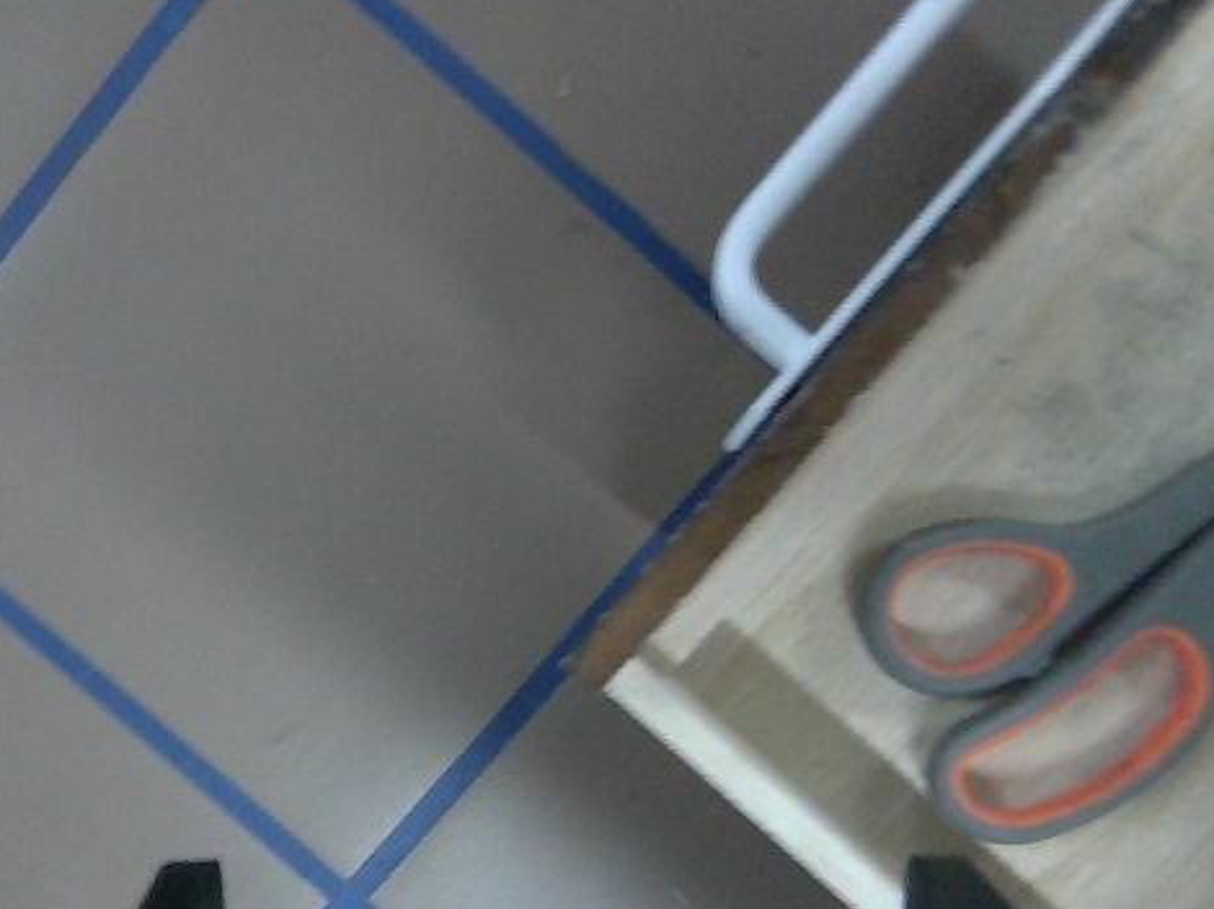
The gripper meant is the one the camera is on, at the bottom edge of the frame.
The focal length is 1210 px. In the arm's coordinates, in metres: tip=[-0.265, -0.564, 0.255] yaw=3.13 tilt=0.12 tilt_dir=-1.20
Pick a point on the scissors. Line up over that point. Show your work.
Scissors: at (1096, 613)
Spot straight below the gripper: (564, 640)
Offset right in the picture ≈ 0.144 m
Offset up in the picture ≈ 0.014 m
Picture right, in the arm's axes = (cos(yaw), sin(yaw)) = (cos(3.13), sin(3.13)) = (-1.000, 0.012)
Picture up, in the arm's axes = (-sin(yaw), cos(yaw)) = (-0.012, -1.000)
Move = offset right · picture right + offset up · picture up = 0.144 · (-1.000, 0.012) + 0.014 · (-0.012, -1.000) = (-0.144, -0.012) m
Target = tip + move = (-0.265, -0.564) + (-0.144, -0.012) = (-0.409, -0.576) m
Distance to move = √((-0.144)² + (-0.012)²) = 0.144 m
Already lined up (within 0.02 m)? 0.144 ≥ 0.02, so no
